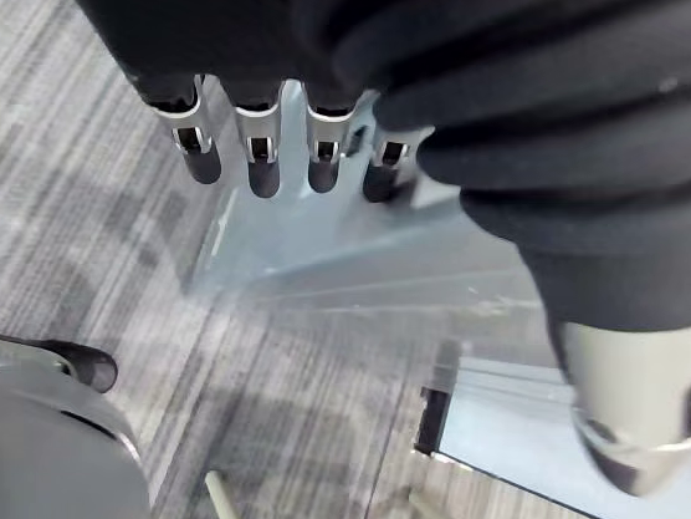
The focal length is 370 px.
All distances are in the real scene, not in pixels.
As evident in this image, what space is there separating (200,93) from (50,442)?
0.717 feet

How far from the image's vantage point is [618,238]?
0.067m

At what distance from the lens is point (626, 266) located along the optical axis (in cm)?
8.1

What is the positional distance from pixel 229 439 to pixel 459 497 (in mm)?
511

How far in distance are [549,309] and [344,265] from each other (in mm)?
135

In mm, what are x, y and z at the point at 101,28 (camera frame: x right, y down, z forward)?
(-50, -48, 76)

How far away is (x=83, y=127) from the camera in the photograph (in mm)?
526

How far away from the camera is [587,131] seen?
6.1 centimetres

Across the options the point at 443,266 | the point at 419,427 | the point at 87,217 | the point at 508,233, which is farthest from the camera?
the point at 419,427

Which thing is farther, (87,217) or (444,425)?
(444,425)

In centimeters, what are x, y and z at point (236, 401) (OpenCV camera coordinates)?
(-17.7, 23.0, 61.1)

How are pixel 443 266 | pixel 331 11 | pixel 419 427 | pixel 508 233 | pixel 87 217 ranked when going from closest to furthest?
pixel 331 11 < pixel 508 233 < pixel 443 266 < pixel 87 217 < pixel 419 427

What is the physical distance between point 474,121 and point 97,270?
595 mm

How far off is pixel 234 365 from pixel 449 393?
430 millimetres

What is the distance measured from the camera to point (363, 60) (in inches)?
2.61

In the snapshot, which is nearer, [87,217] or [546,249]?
[546,249]

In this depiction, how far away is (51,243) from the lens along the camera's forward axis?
1.660 feet

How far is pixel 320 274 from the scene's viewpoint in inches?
10.28

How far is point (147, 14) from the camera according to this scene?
7.0 centimetres

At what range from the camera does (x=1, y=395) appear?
0.211 metres

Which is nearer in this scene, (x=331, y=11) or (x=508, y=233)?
(x=331, y=11)

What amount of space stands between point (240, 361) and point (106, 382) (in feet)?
0.612

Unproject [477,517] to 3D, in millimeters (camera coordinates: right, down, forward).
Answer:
(283, 551, 817)
